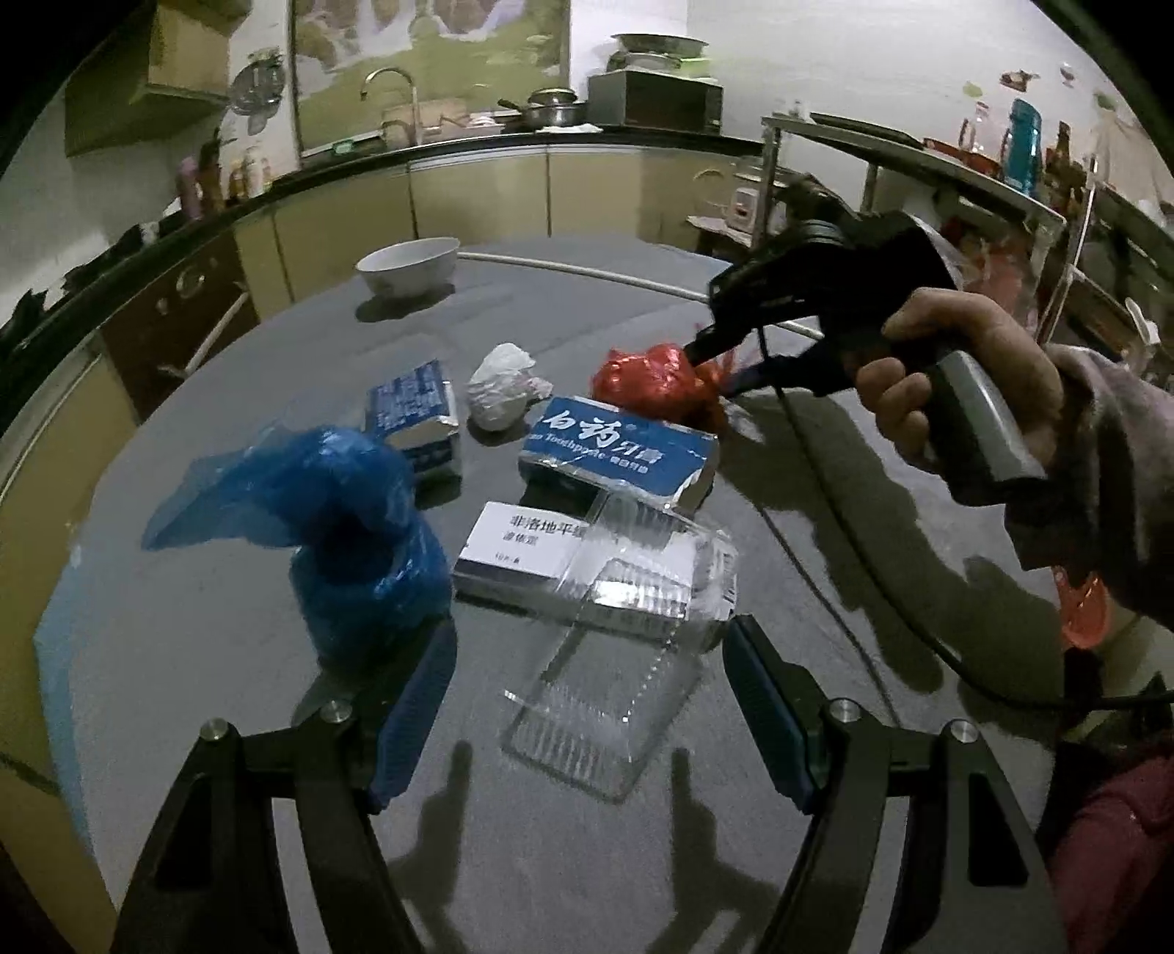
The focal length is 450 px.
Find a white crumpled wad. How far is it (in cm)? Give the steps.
Pixel: (503, 382)
Opposite edges: (468, 417), (534, 360)
Size in pixels = sqrt((534 - 468)^2 + (417 - 360)^2) = 87 px
True size ≈ 5.5 cm
Depth = focal length * true size / size in pixels = 450 * 5.5 / 87 = 28.4 cm
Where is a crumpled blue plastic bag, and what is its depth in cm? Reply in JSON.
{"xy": [353, 529], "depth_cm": 14.0}
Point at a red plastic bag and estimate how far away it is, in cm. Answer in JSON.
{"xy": [650, 379], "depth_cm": 24.9}
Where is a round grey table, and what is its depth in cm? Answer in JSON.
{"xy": [221, 661], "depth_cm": 16.6}
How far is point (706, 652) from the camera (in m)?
0.187
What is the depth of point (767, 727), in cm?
8.2
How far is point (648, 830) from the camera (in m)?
0.136
